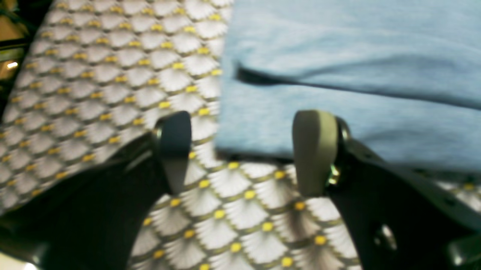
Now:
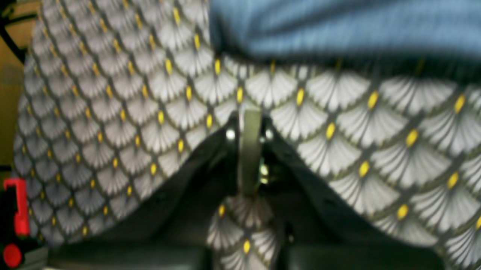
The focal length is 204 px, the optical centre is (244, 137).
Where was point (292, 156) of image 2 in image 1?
on the gripper
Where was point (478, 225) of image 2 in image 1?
out of view
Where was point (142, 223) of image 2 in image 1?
on the gripper
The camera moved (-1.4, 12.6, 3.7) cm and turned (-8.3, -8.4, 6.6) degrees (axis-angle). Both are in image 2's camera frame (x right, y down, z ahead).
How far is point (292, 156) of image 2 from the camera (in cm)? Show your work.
Match in image 1: it moves with the camera, so can't triangulate
Depth by eye ≈ 8.6 cm
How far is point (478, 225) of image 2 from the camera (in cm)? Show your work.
Match in image 1: out of view, so can't triangulate
Depth by eye ≈ 9.3 cm
